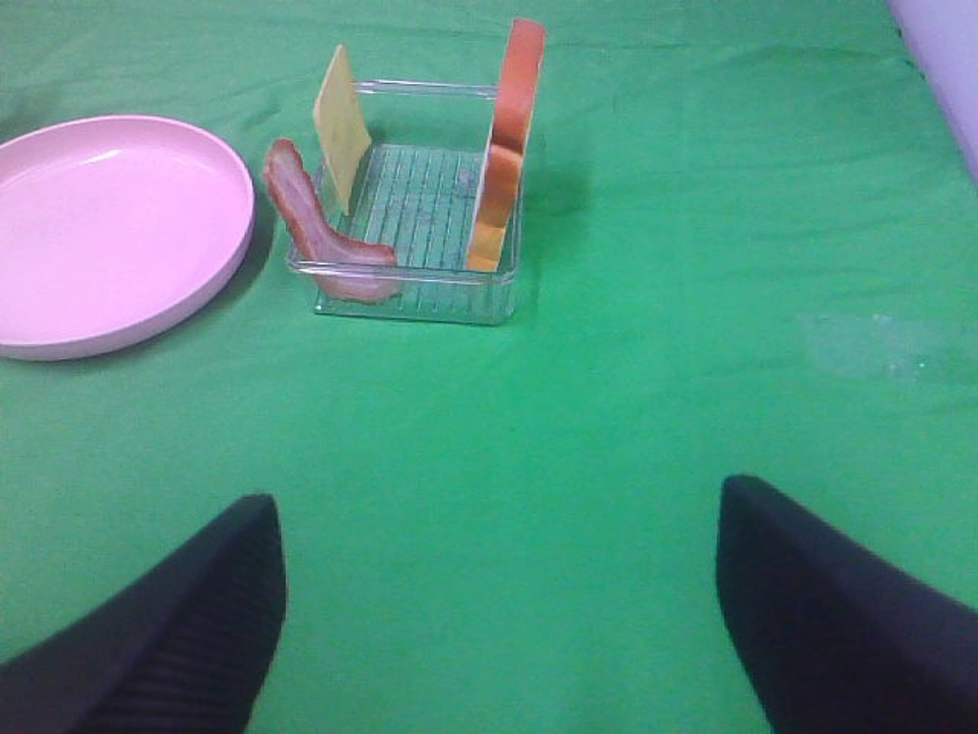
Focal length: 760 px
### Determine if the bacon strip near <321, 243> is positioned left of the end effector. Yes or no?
Yes.

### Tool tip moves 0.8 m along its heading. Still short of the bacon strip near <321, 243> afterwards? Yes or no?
No.

